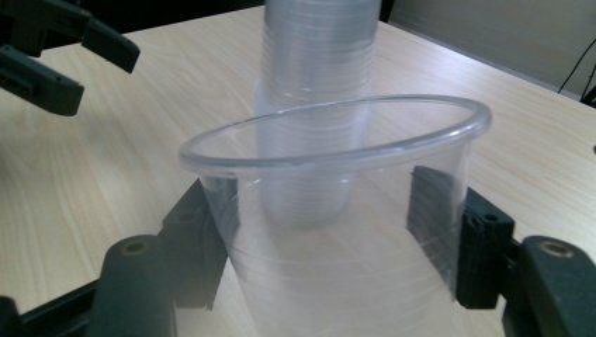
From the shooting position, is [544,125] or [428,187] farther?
[544,125]

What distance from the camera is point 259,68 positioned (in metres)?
0.391

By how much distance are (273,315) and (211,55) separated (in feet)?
1.316

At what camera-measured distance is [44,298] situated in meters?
0.180

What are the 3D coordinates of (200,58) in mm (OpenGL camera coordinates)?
(-130, 147, -407)

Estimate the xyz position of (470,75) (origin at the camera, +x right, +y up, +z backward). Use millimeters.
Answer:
(232, 125, -408)

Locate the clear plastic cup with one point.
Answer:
(338, 232)

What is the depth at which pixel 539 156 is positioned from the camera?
0.962ft

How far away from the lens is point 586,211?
0.811ft

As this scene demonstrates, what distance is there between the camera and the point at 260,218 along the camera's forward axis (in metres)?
0.066

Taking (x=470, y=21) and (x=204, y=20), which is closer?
(x=204, y=20)

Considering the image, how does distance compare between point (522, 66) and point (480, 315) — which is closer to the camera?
point (480, 315)

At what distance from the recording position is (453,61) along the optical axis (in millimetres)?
436

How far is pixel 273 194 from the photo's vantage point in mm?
61

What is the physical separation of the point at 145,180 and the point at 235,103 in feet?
0.425

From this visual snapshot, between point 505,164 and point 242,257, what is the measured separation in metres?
0.293

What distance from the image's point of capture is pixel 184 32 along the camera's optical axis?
46.7 centimetres

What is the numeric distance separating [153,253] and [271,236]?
0.026 m
